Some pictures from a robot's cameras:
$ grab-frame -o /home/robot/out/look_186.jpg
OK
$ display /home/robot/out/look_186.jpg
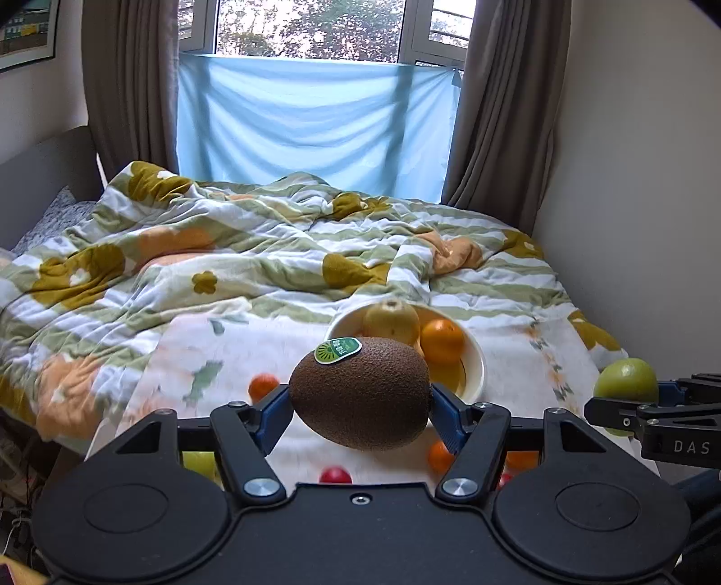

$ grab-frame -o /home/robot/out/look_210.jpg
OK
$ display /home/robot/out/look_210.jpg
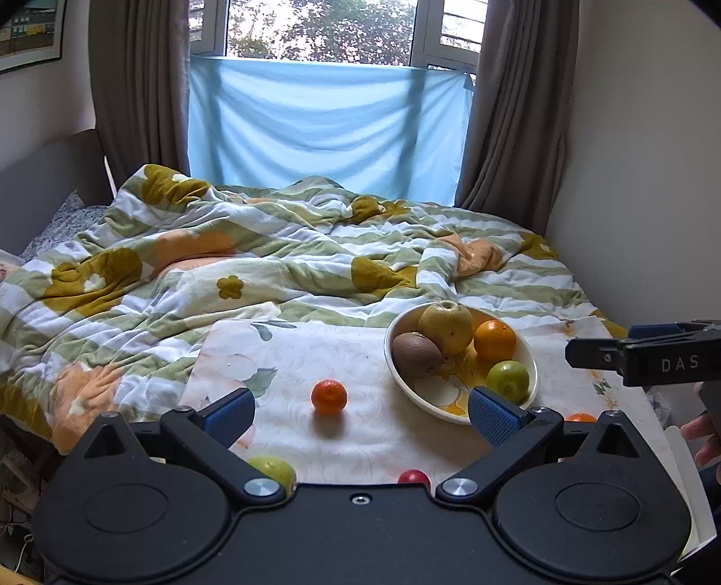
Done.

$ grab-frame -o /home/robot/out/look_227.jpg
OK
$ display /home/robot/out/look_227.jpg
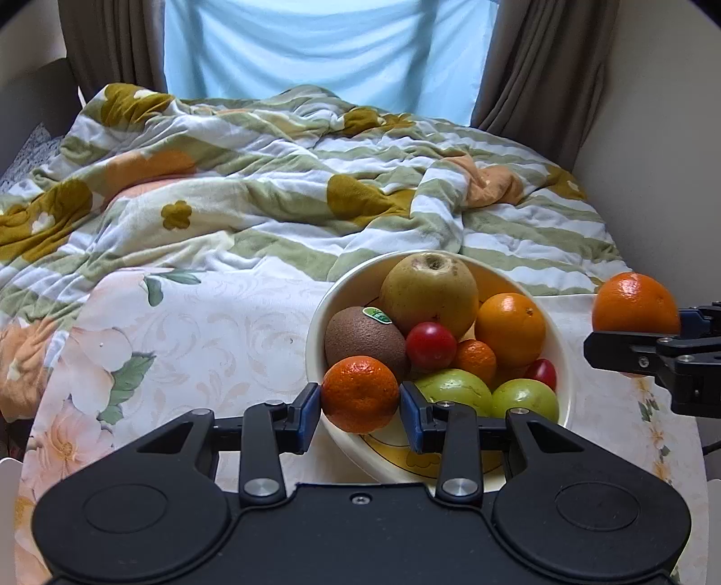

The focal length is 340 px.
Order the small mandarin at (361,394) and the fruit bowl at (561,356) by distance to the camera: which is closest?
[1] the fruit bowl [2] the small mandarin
[2] the small mandarin
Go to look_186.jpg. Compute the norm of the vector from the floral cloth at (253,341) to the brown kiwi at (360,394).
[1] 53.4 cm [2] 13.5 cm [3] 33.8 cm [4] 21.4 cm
[3] 33.8 cm
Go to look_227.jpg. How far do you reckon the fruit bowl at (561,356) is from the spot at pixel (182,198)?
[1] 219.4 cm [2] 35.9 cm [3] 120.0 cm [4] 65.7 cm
[4] 65.7 cm
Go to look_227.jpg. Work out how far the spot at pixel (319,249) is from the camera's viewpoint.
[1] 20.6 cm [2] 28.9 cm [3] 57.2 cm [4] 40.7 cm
[3] 57.2 cm
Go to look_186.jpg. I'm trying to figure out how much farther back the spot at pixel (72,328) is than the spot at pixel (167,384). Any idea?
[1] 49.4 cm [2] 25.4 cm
[2] 25.4 cm
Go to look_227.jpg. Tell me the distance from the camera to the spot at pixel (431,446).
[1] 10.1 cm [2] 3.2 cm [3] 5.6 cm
[1] 10.1 cm
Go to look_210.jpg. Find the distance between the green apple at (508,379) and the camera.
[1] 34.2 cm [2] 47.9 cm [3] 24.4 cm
[1] 34.2 cm
